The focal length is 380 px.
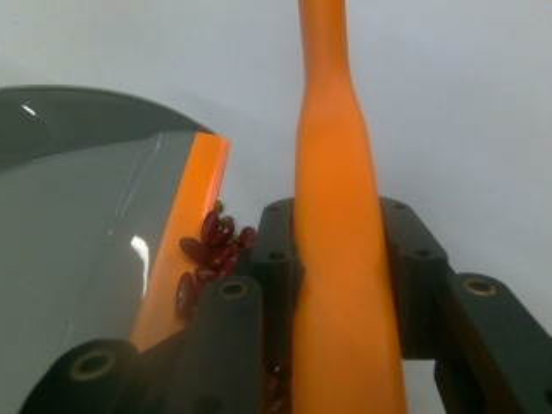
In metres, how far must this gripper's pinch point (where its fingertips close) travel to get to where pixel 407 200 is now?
0.076

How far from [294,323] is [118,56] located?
22.5 cm

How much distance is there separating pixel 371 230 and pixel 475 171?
122 mm

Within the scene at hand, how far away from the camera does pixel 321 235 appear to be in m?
0.089

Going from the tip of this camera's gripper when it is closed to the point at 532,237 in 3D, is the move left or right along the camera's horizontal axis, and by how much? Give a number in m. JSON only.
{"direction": "right", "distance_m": 0.098}

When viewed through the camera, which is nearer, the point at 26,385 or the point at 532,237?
the point at 26,385

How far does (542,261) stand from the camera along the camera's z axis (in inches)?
6.02

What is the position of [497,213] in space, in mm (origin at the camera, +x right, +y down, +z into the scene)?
(103, 3, 167)

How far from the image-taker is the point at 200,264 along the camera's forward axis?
0.485ft

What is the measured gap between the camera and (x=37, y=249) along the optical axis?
0.541 feet

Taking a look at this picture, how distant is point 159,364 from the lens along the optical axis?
0.063m

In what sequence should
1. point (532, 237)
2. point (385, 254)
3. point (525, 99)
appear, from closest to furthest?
point (385, 254) < point (532, 237) < point (525, 99)

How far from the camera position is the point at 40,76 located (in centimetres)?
23.0

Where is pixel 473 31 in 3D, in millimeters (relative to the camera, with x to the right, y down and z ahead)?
(136, -121, 247)

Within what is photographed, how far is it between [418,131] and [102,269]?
165 mm

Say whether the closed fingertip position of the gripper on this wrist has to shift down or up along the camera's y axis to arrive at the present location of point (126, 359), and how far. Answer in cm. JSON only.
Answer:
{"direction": "down", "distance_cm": 1.7}

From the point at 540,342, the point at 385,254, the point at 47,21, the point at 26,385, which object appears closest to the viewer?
the point at 540,342

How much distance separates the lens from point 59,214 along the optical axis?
0.175 m

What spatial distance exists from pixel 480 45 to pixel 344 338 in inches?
9.71

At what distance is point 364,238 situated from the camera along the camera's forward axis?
87mm

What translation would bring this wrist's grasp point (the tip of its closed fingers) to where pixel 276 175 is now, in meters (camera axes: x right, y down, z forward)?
(-0.016, -0.022, 0.072)

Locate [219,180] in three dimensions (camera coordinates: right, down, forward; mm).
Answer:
(-26, -13, 181)

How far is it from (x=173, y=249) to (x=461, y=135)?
0.157 meters

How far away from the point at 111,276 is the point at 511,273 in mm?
163

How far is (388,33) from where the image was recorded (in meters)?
0.248

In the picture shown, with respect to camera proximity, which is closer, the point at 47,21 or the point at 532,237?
the point at 532,237

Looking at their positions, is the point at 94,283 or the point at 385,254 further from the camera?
the point at 94,283
